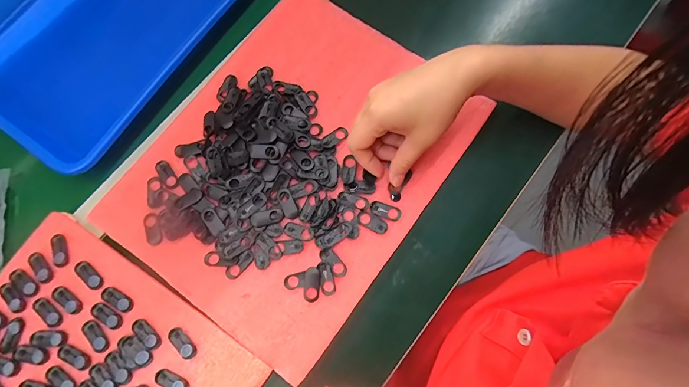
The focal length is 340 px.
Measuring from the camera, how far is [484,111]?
1.164ft

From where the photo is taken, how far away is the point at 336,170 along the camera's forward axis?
33.9cm

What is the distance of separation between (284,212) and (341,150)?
0.086 m

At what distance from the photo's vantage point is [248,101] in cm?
34.9

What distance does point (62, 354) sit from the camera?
0.305 metres

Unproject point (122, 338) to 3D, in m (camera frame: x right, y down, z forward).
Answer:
(-0.202, 0.132, 0.306)

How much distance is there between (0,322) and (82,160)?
164 millimetres

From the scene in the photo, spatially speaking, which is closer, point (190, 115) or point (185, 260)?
point (185, 260)

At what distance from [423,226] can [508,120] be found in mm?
147

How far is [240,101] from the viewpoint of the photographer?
35.1 cm

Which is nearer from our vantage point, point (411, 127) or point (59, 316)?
point (411, 127)

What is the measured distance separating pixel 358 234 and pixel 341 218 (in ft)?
0.075

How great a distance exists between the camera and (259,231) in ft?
1.067

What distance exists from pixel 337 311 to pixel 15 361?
294mm

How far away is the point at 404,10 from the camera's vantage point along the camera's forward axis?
0.420m

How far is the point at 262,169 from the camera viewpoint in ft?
1.106

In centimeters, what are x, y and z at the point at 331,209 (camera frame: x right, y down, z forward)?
(-1.2, 1.6, 32.8)

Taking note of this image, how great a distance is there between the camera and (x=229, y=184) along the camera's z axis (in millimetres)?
334

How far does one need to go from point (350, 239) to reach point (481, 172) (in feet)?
0.543

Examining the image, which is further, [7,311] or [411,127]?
[7,311]

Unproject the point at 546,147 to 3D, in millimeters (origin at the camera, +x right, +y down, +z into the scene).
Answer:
(215, -49, 358)
